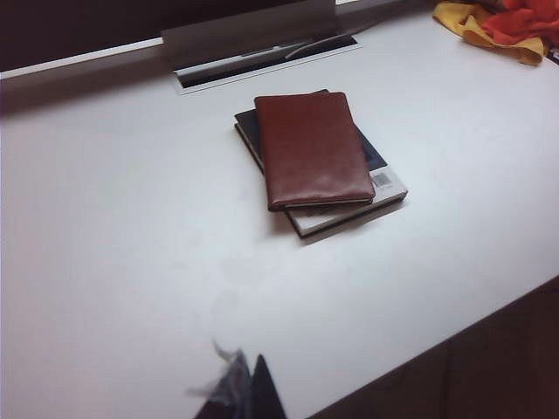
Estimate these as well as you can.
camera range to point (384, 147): 65.9 cm
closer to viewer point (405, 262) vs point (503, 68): Point (405, 262)
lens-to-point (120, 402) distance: 41.9 cm
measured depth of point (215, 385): 43.5 cm
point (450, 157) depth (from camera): 65.4 cm
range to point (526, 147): 67.8 cm
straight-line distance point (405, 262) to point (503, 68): 52.2 cm
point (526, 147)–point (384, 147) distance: 24.5 cm
